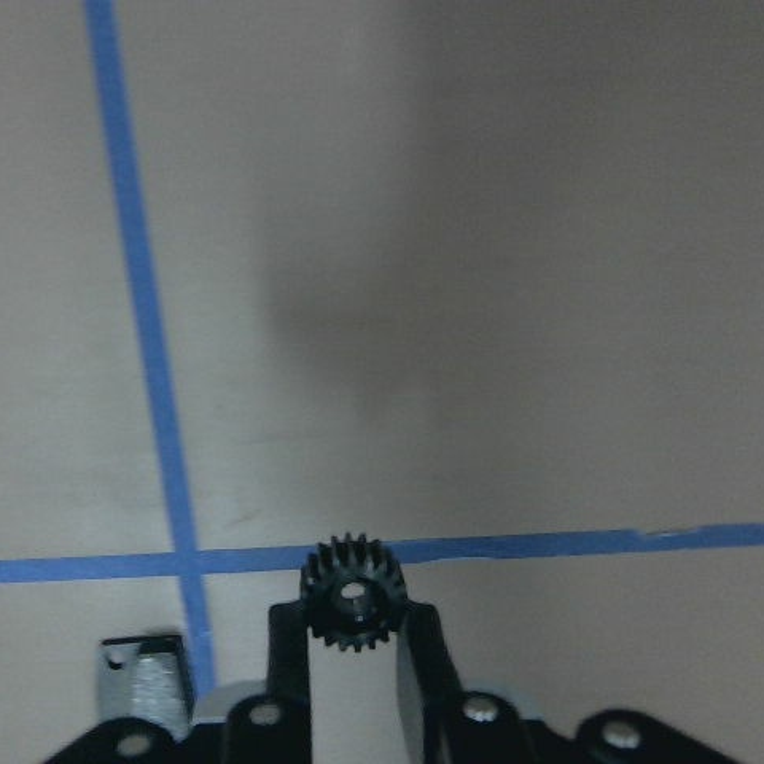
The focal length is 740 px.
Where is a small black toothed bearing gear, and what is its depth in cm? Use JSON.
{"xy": [350, 580], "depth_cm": 15.8}
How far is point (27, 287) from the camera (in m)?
0.258
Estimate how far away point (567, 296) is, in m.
0.258
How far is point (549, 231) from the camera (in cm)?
25.3
